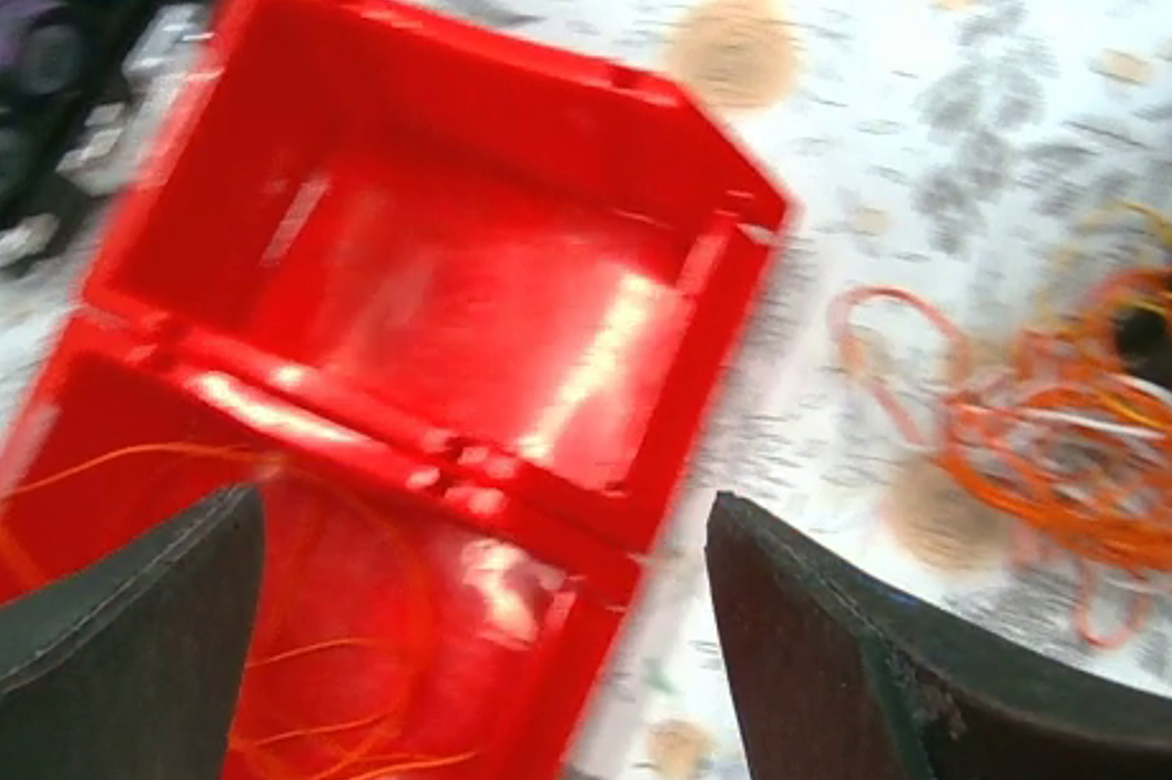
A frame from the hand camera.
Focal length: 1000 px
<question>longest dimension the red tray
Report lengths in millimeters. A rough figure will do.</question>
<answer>177</answer>
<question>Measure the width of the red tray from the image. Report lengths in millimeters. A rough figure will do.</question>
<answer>119</answer>
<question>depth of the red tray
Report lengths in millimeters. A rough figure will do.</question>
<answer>351</answer>
